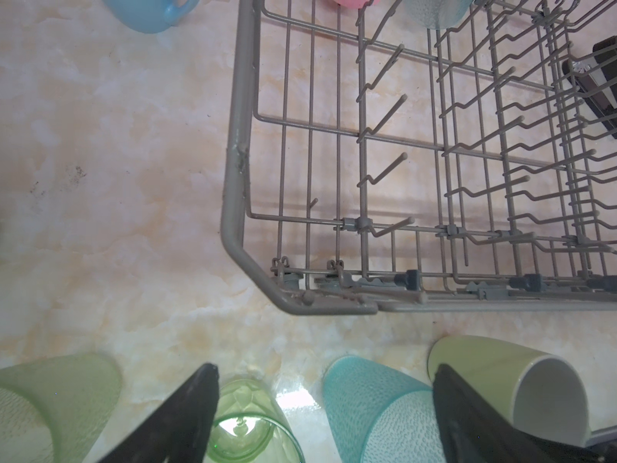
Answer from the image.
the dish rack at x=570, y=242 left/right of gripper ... Right.
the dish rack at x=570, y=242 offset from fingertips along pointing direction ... 21.5 cm.
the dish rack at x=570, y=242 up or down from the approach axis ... Down.
